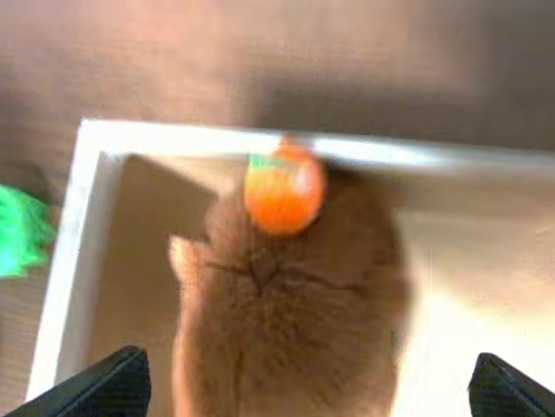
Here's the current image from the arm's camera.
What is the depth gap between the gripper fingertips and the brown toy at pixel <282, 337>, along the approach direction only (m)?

0.017 meters forward.

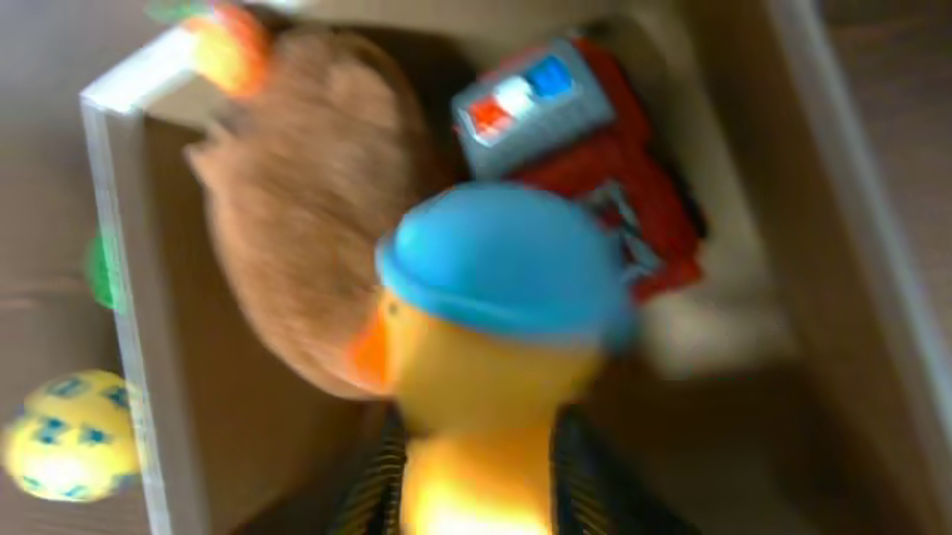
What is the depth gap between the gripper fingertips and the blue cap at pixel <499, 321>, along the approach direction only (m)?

0.007 meters forward.

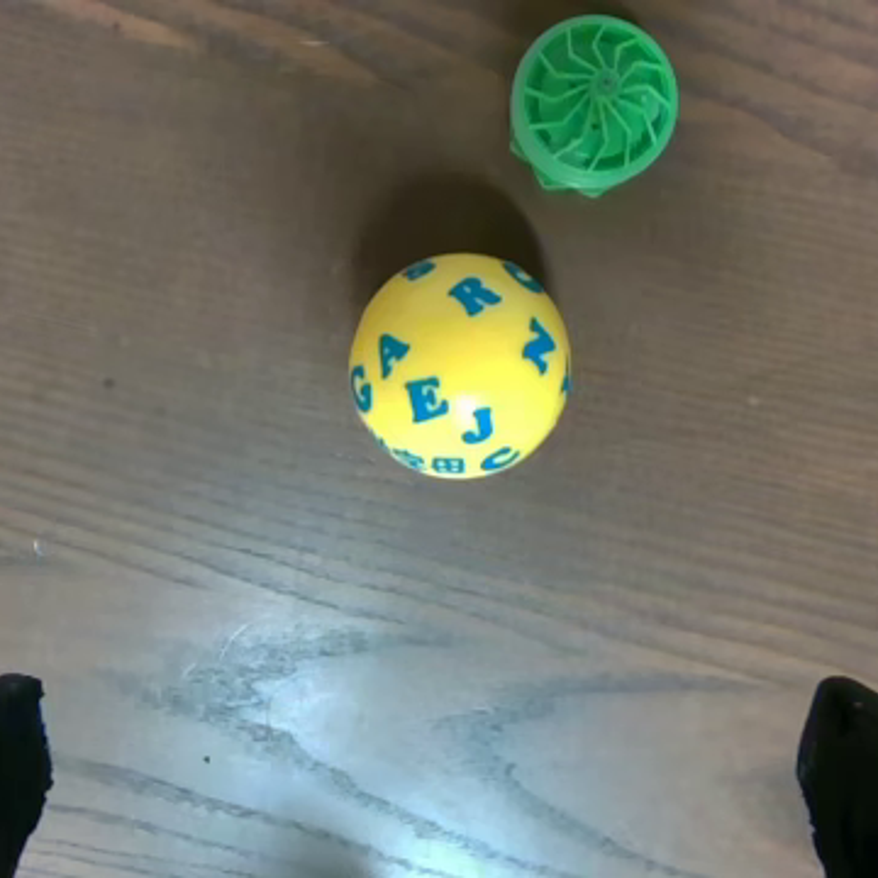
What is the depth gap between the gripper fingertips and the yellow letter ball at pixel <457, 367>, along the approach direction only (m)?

0.124 meters forward.

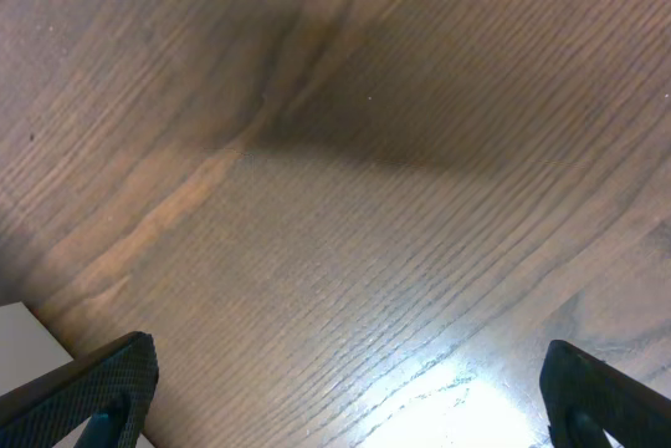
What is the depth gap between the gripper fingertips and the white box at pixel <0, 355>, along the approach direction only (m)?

0.103 meters forward.

